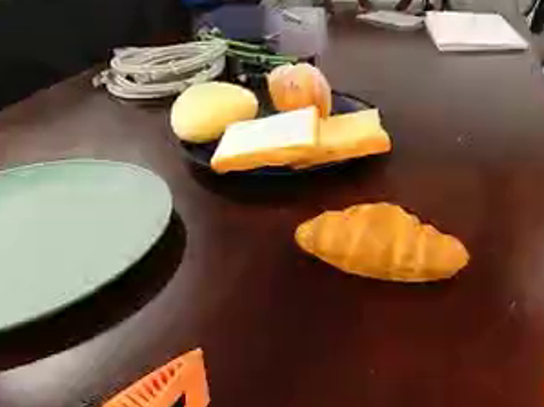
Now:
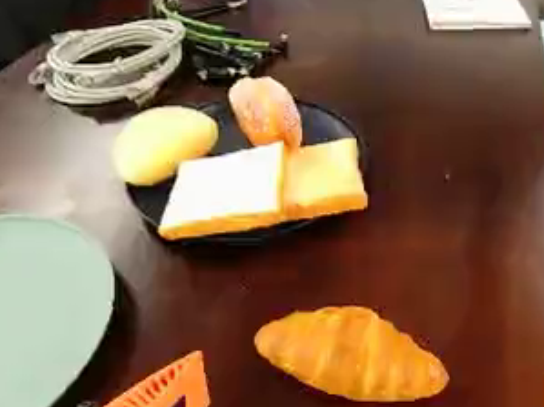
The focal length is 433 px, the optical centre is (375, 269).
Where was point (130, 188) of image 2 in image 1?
[183, 143]
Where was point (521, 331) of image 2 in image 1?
[531, 237]
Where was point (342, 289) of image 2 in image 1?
hidden
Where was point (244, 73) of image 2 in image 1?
hidden
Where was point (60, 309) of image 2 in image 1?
[124, 218]
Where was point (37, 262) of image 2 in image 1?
[103, 190]
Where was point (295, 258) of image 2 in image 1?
[326, 193]
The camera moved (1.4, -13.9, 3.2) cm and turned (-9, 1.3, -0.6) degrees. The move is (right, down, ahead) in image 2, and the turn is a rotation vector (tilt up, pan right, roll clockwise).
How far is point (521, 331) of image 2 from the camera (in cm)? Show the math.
Same point in image 1: (531, 237)
Lens distortion: small
Corrected for the turn = (531, 237) rotated by (9, -1.3, 0.6) degrees = (524, 169)
Shift in y = 169 − 331 = -162 px
Pixels from centre = 169 − 269 = -100 px
Depth = (focal length × move down − pixels from centre × move ahead) / shift = (433 × (-13.9) − (-100) × 3.2) / (-162) = (-6018.7 − (-320)) / (-162) = -5698.7 / (-162) = 35.2 cm
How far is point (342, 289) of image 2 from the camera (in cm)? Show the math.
Same point in image 1: hidden, so can't triangulate
Estimated depth ≈ 37.5 cm
